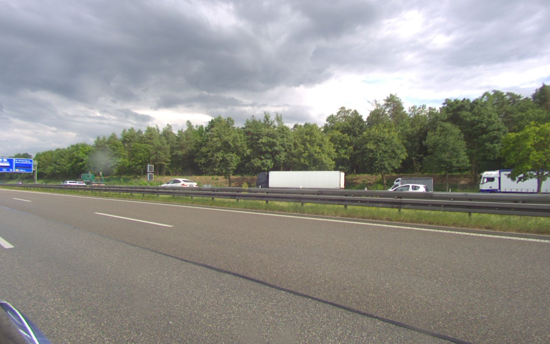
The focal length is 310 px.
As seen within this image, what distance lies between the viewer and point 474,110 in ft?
177

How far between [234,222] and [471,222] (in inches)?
272

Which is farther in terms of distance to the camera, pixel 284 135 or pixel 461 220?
pixel 284 135

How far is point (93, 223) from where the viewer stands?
33.8 ft

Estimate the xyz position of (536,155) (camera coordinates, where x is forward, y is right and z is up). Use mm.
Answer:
(30116, 25301, 1539)

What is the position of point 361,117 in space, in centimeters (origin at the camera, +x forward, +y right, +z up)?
(6750, 1899, 1163)

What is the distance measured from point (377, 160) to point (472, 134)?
62.0ft

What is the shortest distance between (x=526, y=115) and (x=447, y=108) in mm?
13825

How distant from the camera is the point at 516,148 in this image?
30424 mm

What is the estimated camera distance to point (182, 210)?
1429cm

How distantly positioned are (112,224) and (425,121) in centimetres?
6992

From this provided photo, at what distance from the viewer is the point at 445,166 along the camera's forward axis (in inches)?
1878

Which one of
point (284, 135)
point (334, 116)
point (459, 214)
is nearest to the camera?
point (459, 214)

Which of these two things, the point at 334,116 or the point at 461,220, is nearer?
the point at 461,220

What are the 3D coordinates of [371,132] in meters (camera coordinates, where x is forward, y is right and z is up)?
(57.15, 17.83, 7.09)

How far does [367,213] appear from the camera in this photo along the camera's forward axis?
34.2 ft

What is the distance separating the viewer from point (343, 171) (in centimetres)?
6371

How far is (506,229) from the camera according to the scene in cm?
793

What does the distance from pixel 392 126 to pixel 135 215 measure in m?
57.2

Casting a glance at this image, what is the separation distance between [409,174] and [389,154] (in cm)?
1955

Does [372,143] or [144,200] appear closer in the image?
[144,200]

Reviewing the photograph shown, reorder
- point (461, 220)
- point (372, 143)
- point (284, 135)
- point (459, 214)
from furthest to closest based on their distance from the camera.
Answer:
point (284, 135) > point (372, 143) > point (459, 214) > point (461, 220)

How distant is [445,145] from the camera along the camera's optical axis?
47.6 m
